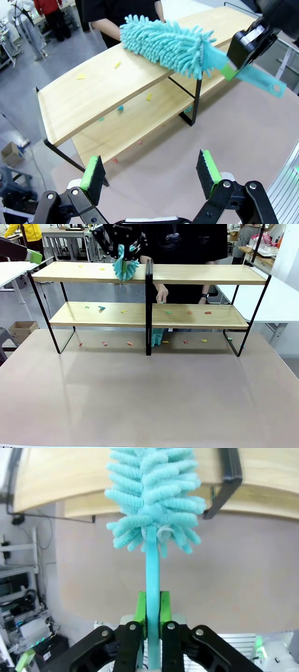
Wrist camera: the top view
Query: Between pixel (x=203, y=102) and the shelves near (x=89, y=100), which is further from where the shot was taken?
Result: Pixel (x=203, y=102), I'd say.
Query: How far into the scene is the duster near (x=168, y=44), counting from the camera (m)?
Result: It's 0.307 m away.
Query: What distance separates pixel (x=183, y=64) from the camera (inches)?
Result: 12.0 in from the camera.
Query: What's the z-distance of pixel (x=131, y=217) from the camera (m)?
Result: Approximately 0.493 m.
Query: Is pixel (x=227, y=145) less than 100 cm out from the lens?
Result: Yes.
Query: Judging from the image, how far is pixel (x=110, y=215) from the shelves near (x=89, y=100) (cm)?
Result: That's roughly 40.9 cm.
